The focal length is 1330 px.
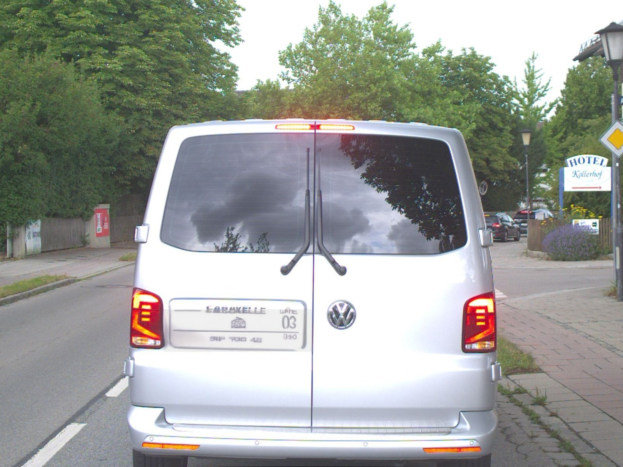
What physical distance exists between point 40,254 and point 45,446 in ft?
98.3

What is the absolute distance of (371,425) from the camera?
6.15 m

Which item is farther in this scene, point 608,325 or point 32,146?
point 32,146

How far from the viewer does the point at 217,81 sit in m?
53.6

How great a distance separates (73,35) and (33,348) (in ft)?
120

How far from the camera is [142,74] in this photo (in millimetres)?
50085

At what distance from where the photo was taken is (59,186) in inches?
1569

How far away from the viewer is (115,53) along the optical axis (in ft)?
158

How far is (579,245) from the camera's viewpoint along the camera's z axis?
1409 inches

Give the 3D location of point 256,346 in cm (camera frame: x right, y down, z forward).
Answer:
(-26, 53, 621)

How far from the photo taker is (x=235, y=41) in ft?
180

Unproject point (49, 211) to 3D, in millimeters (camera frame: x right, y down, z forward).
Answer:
(-7581, -623, 38589)

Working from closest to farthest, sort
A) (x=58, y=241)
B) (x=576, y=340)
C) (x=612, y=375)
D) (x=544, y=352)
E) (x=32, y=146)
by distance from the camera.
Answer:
(x=612, y=375) < (x=544, y=352) < (x=576, y=340) < (x=32, y=146) < (x=58, y=241)

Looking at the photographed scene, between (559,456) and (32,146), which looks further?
(32,146)

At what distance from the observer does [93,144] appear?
41.6 metres

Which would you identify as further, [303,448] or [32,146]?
[32,146]

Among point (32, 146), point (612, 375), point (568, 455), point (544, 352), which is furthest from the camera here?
point (32, 146)

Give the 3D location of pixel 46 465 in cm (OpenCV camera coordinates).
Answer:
(-158, 137, 795)

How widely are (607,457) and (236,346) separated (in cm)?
320

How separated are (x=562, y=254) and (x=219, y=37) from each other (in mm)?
21236

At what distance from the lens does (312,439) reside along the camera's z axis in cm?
616

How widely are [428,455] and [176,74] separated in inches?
1751

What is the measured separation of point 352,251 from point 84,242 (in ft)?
128
